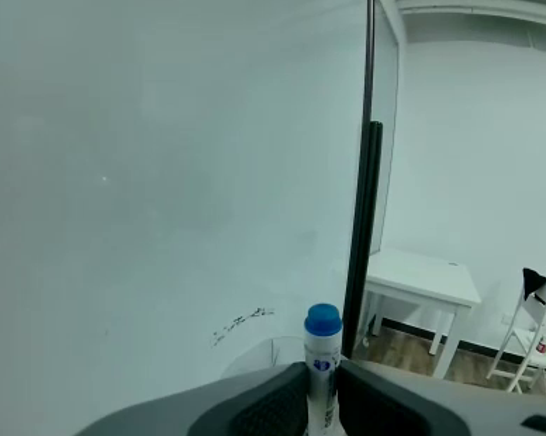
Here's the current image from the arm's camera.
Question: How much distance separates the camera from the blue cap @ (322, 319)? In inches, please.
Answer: Roughly 3.2 inches from the viewpoint.

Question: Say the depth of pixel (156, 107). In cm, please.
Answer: Close to 7.7 centimetres.

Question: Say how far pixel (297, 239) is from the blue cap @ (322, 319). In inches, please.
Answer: My estimate is 3.1 inches.

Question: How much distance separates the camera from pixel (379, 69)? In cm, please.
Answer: About 112.6 centimetres.

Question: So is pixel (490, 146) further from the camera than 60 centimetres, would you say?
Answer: Yep.

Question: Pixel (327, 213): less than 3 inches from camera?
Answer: Nope.

